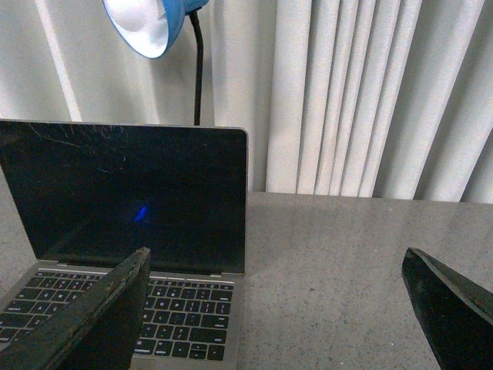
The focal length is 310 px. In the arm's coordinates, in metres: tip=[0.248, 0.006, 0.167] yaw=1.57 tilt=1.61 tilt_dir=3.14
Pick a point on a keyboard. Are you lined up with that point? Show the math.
Keyboard: pixel (186, 319)
Spot straight below the gripper: below the image
Error right in the image: about -0.085 m
Error up in the image: about 0.172 m
Image right, in the arm's axes = (cos(yaw), sin(yaw)) = (cos(1.57), sin(1.57)) = (0.001, 1.000)
Image up, in the arm's axes = (-sin(yaw), cos(yaw)) = (-1.000, 0.001)
Move = error right * image right + error up * image up = -0.085 * (0.001, 1.000) + 0.172 * (-1.000, 0.001) = (-0.172, -0.085) m
Goal = tip + move = (0.248, 0.006) + (-0.172, -0.085) = (0.076, -0.079) m
Length of the move = sqrt((-0.172)^2 + (-0.085)^2) = 0.192 m
Lined up (within 0.02 m)? 0.192 >= 0.02, so no
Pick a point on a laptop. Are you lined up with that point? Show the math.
Laptop: pixel (102, 192)
Spot straight below the gripper: below the image
Error right in the image: about -0.186 m
Error up in the image: about 0.247 m
Image right, in the arm's axes = (cos(yaw), sin(yaw)) = (cos(1.57), sin(1.57)) = (0.001, 1.000)
Image up, in the arm's axes = (-sin(yaw), cos(yaw)) = (-1.000, 0.001)
Move = error right * image right + error up * image up = -0.186 * (0.001, 1.000) + 0.247 * (-1.000, 0.001) = (-0.247, -0.186) m
Goal = tip + move = (0.248, 0.006) + (-0.247, -0.186) = (0.001, -0.180) m
Length of the move = sqrt((-0.247)^2 + (-0.186)^2) = 0.309 m
Lined up (within 0.02 m)? 0.309 >= 0.02, so no
